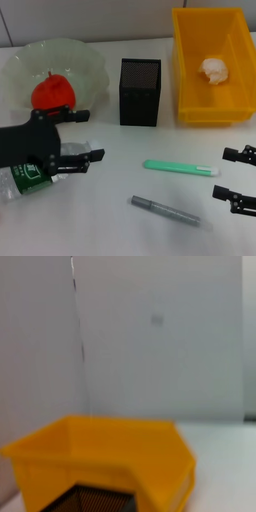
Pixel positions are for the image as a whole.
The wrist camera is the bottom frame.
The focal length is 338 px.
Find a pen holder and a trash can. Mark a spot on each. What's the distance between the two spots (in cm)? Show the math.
Pen holder: pixel (84, 507), depth ≈ 35.5 cm
Trash can: pixel (112, 462), depth ≈ 37.1 cm
Offset in the image plane ≈ 4.9 cm
Depth offset = 37.1 - 35.5 = 1.6 cm
Total distance = √(offset in the image plane² + depth offset²) = √(4.9² + 1.6²) = 5.2 cm
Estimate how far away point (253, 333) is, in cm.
248.9
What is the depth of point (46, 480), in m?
0.418
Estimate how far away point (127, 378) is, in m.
0.853
